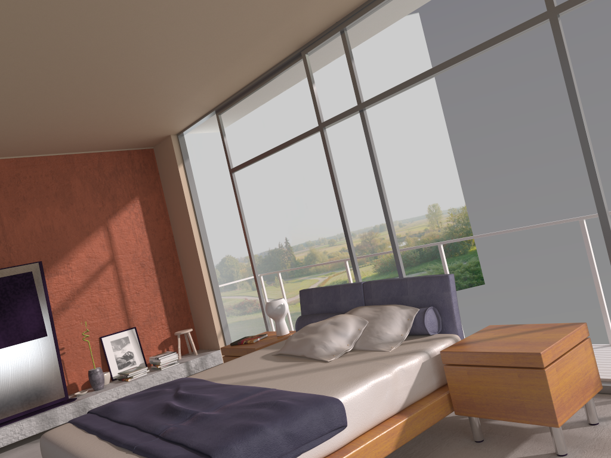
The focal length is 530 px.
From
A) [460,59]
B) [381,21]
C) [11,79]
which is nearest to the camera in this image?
[460,59]

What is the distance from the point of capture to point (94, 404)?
229 inches

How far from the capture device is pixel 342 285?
4.45 meters

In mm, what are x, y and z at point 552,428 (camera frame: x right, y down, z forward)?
(1279, 1032, 2736)

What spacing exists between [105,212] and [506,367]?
5504 mm

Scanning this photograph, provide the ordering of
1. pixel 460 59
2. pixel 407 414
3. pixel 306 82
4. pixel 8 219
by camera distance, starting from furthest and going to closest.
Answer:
pixel 306 82 → pixel 8 219 → pixel 460 59 → pixel 407 414

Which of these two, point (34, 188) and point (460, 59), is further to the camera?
point (34, 188)

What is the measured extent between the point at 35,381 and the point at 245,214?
18.4 m

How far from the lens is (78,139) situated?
620 centimetres

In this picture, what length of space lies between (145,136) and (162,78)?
2009 mm

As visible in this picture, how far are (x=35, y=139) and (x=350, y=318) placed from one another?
4179 millimetres

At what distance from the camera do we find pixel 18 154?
6.21 metres

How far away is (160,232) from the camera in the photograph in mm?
7248

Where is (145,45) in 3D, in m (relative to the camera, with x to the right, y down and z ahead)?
(-1.24, -1.43, 4.12)

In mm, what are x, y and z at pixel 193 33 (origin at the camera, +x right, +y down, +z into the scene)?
(-870, -1520, 4116)

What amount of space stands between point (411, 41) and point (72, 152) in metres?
20.5

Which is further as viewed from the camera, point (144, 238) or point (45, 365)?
point (144, 238)

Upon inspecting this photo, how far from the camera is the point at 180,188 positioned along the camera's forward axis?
6.98 metres

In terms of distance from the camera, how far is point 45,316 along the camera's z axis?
5.80 m

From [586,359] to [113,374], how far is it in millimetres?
5363

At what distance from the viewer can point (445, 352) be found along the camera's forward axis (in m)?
3.12

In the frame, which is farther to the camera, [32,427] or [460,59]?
[32,427]

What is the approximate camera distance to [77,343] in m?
6.36
